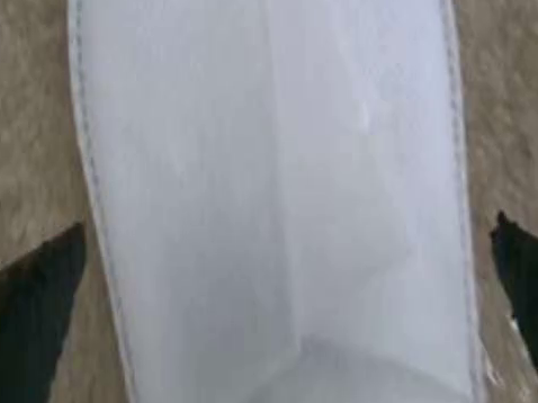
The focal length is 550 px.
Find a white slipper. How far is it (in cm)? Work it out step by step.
Location: (265, 53)
Edge pixels: (100, 240), (466, 212)
Size in the image = sqrt((466 - 100)^2 + (240 - 212)^2) = 367 px
True size ≈ 11.5 cm
Depth = focal length * true size / size in the image = 550 * 11.5 / 367 = 17.2 cm
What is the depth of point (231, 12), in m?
0.17
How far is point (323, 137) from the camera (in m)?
0.17
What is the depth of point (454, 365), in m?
0.17
